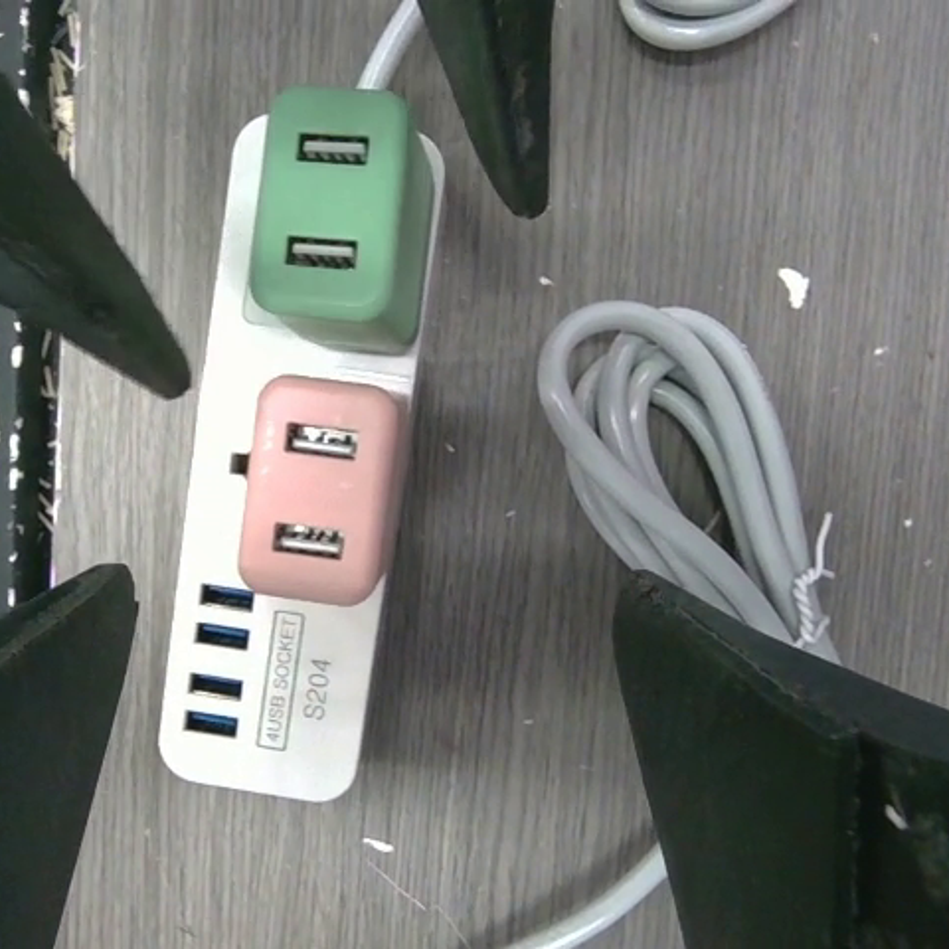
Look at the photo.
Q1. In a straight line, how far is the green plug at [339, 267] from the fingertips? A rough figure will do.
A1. 6 centimeters.

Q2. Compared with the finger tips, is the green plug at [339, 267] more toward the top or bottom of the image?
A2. Top.

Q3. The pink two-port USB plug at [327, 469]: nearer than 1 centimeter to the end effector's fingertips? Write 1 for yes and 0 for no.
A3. 0

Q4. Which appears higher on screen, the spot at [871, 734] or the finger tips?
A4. The finger tips.

